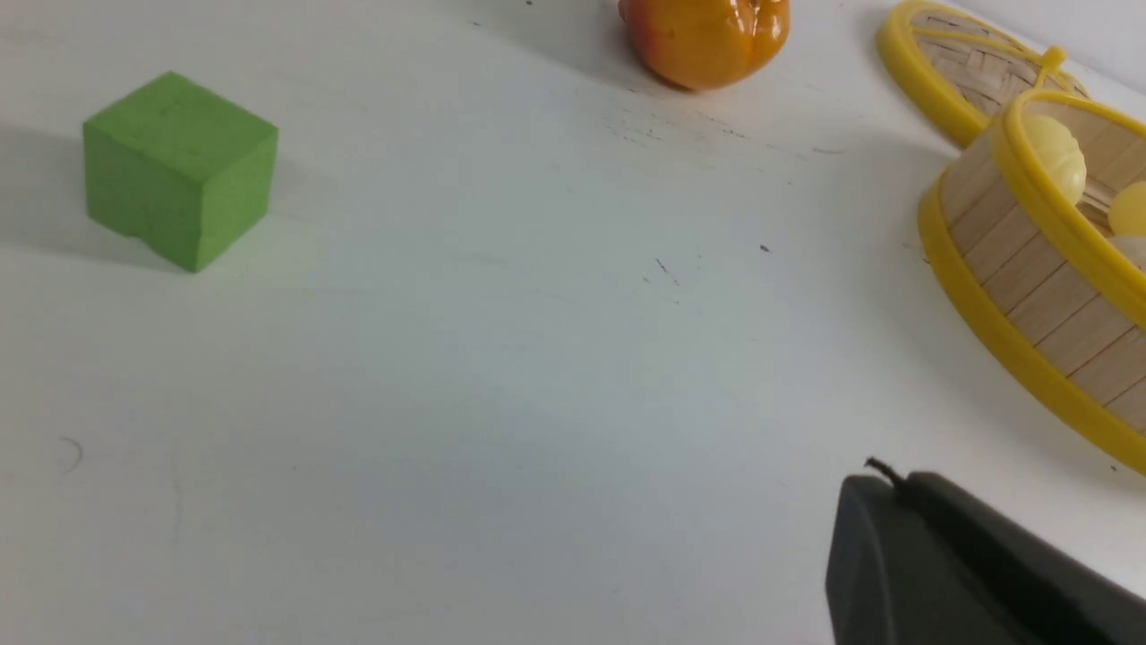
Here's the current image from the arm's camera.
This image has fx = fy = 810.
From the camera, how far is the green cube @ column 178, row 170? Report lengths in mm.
I'd estimate 208 mm.

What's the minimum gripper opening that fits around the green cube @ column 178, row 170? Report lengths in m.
I'd say 0.055 m.

